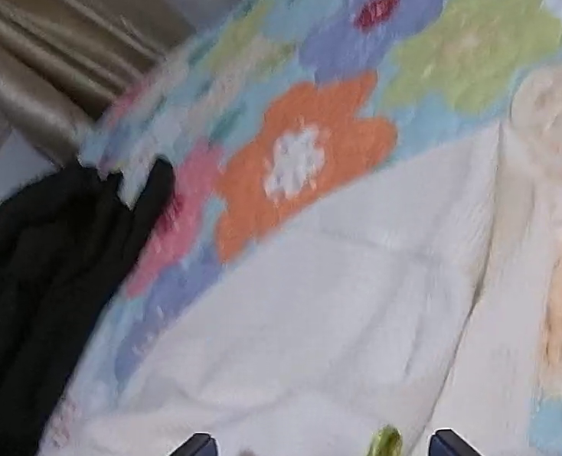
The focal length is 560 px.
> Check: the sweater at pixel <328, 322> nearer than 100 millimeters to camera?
no
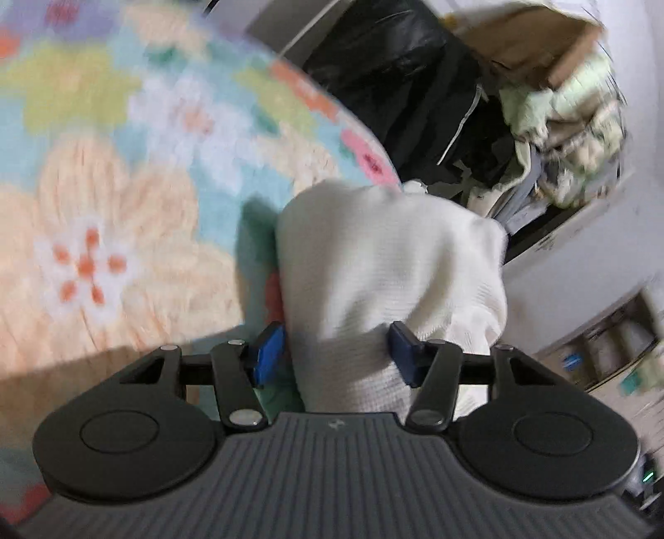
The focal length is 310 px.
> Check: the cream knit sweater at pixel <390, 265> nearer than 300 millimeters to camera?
yes
